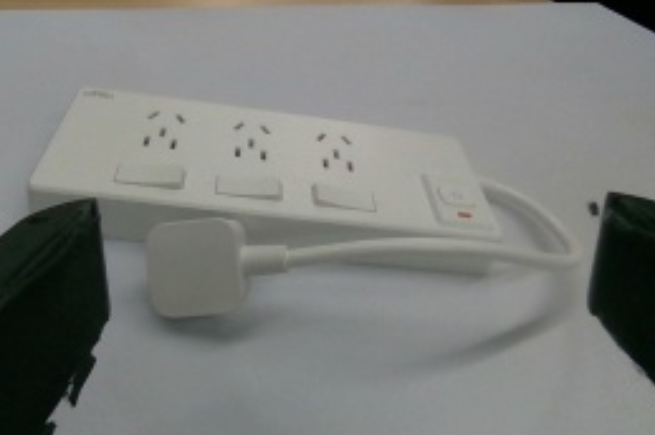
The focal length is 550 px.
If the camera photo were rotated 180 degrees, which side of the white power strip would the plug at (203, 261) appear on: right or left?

right

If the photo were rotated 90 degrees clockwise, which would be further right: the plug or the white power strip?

the white power strip

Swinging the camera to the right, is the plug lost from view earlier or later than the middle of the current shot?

earlier

